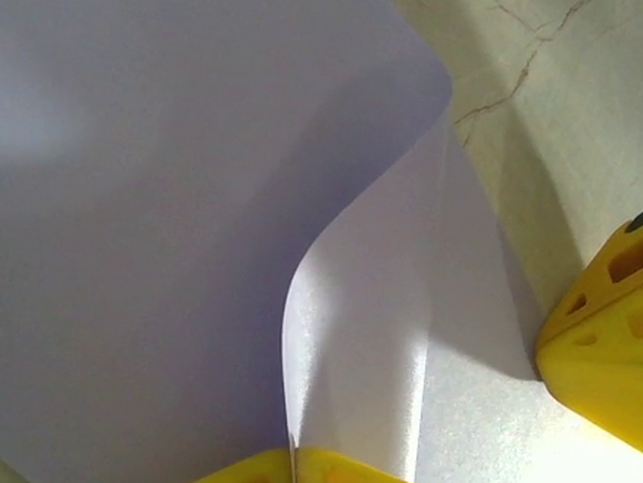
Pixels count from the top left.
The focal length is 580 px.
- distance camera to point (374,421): 107 mm
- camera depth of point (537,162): 133 mm
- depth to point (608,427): 125 mm
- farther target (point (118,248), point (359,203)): point (359,203)
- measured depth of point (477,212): 123 mm
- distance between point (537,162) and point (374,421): 69 mm
